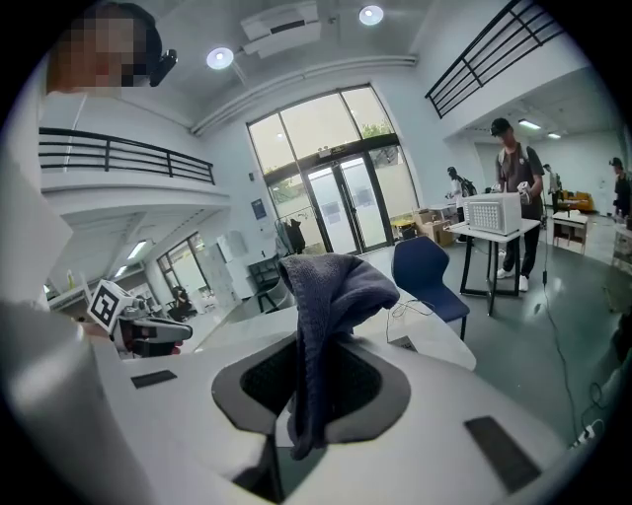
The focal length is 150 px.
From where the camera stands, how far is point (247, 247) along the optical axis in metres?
3.622

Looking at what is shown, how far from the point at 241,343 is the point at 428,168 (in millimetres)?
4465

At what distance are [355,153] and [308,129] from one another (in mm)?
1341

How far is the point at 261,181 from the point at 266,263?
2016 mm

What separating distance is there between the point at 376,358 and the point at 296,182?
391.2 centimetres

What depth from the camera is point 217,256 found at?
3.352 metres

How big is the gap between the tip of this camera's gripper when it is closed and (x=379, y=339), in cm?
46.0

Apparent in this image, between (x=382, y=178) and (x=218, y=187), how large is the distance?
401.3cm

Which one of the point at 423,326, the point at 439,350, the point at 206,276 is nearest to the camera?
the point at 439,350

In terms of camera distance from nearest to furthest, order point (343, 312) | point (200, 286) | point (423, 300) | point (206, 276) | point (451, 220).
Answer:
point (343, 312), point (423, 300), point (451, 220), point (206, 276), point (200, 286)

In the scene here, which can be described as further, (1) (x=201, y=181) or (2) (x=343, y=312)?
(1) (x=201, y=181)

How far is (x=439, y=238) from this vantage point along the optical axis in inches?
101.26

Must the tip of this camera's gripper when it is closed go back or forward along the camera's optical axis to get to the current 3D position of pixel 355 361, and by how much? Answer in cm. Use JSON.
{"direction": "back", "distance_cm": 3.7}

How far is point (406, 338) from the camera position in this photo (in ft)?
1.250

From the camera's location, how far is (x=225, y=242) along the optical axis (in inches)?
128.77

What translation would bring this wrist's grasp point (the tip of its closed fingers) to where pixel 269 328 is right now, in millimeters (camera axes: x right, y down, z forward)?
(-239, 320, 606)

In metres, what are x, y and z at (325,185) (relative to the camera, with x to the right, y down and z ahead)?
(0.222, -1.766, 3.450)

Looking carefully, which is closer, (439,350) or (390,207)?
(439,350)

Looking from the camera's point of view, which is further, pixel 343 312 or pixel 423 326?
pixel 423 326

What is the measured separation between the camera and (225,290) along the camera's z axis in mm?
3565

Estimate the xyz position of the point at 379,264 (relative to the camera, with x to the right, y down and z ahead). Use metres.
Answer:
(1.257, 0.148, 2.819)

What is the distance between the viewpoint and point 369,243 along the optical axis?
3676 mm

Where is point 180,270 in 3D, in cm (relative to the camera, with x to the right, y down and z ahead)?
(-447.6, 43.8, 387.3)

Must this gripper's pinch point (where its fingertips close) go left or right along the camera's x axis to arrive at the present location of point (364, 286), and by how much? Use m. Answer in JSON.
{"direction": "right", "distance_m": 0.041}

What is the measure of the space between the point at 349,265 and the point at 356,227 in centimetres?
370.0

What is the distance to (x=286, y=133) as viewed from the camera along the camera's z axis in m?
3.093

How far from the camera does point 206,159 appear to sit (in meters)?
3.023
